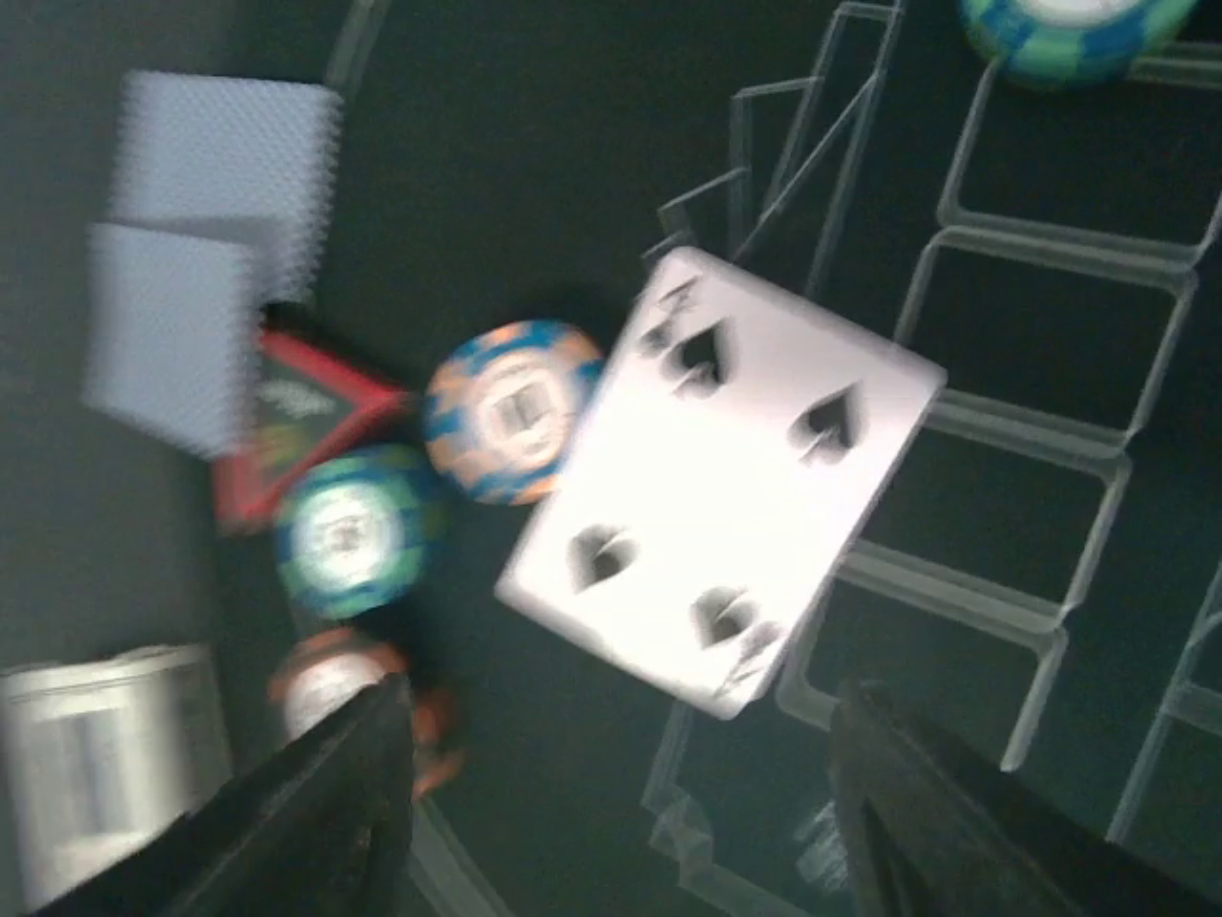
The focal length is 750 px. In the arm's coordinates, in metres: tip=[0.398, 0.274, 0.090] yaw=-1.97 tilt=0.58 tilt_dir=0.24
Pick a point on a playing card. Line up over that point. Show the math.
Playing card: at (739, 440)
Where the gripper would land: (743, 615)
Error right in the picture ≈ 0.001 m
Error up in the picture ≈ 0.037 m
Picture right, in the arm's axes = (cos(yaw), sin(yaw)) = (cos(-1.97), sin(-1.97)) = (-0.389, -0.921)
Picture up, in the arm's axes = (-sin(yaw), cos(yaw)) = (0.921, -0.389)
Move = error right × picture right + error up × picture up = 0.001 × (-0.389, -0.921) + 0.037 × (0.921, -0.389) = (0.034, -0.015) m
New position = tip + move = (0.398, 0.274) + (0.034, -0.015) = (0.432, 0.259) m
Distance to move = √(0.034² + (-0.015)²) = 0.037 m
Already lined up (within 0.02 m)? 0.037 ≥ 0.02, so no
